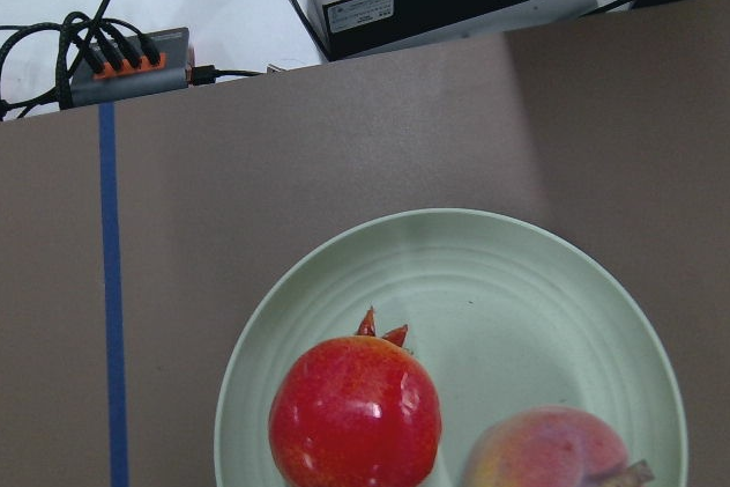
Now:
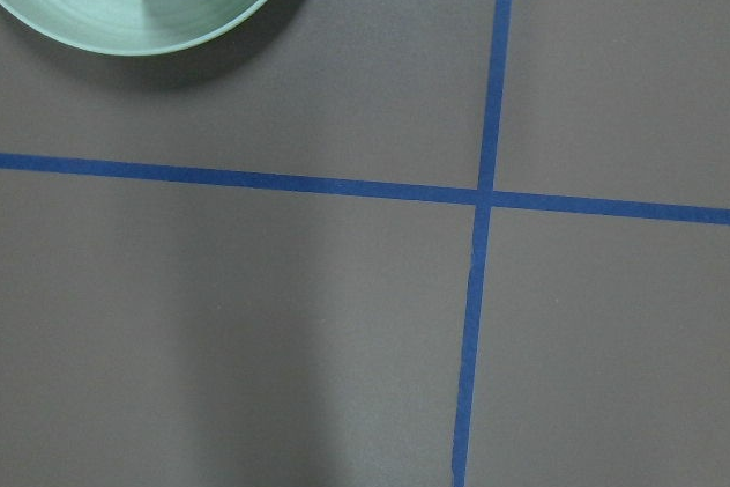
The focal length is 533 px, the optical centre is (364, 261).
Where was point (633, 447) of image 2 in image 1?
out of view
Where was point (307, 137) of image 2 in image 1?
out of view
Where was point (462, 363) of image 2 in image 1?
out of view
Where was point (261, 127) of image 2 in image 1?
out of view
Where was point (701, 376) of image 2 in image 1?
out of view
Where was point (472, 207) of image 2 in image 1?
out of view
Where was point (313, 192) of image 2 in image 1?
out of view
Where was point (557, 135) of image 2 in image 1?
out of view
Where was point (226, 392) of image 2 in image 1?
out of view
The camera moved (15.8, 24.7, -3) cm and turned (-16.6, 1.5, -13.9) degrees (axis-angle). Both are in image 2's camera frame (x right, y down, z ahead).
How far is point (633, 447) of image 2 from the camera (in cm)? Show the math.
Same point in image 1: out of view, so can't triangulate
Estimated depth ≈ 36.1 cm
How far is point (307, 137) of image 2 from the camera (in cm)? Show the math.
Same point in image 1: out of view, so can't triangulate
Estimated depth ≈ 34.5 cm
